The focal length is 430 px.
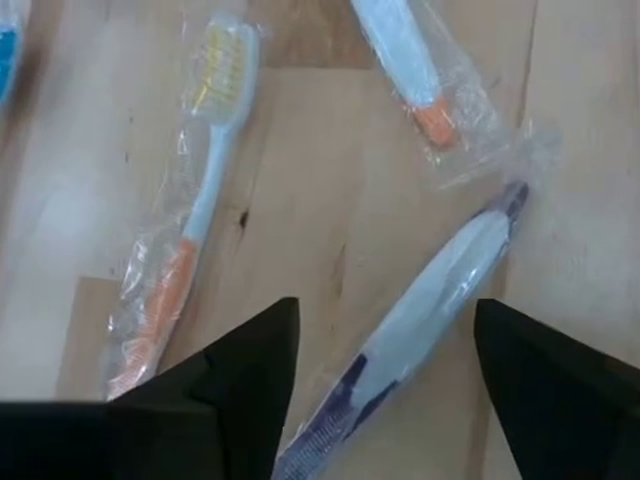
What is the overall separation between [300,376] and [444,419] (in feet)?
0.134

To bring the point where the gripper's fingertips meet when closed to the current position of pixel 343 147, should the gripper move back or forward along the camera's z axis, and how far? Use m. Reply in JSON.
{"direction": "forward", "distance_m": 0.020}

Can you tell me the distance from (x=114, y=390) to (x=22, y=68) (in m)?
0.122

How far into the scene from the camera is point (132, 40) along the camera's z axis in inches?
6.03

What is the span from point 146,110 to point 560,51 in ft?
0.422

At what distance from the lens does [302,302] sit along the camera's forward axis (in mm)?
126

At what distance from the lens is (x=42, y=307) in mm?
151

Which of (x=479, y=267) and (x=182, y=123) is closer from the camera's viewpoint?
(x=479, y=267)

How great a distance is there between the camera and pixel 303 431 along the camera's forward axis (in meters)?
0.120

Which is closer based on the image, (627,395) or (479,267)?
(627,395)

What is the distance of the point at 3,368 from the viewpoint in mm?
152

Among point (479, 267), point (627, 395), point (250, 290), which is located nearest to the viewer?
point (627, 395)

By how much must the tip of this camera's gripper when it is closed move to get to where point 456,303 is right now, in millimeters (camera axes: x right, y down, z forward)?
(18, -3, 2)

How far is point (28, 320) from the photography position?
0.497 feet

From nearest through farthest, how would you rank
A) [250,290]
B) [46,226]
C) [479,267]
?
[479,267] → [250,290] → [46,226]

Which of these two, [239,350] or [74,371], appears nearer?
[239,350]

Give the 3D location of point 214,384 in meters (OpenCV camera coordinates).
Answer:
(-0.015, 0.021, 0.064)

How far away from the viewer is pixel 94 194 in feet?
0.492

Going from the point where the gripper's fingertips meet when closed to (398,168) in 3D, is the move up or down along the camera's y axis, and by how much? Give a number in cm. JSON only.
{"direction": "up", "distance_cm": 3.9}

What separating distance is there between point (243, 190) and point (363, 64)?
0.172 feet

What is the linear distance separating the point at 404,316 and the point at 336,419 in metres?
0.033

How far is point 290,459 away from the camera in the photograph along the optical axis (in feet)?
0.391

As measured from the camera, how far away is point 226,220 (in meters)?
0.136

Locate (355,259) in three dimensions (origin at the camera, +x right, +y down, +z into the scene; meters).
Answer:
(0.010, 0.006, 0.123)

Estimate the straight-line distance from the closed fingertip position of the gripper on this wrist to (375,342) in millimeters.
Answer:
9

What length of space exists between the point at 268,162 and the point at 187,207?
3.0 centimetres

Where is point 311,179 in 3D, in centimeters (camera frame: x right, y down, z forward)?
(-0.2, -1.8, 13.0)
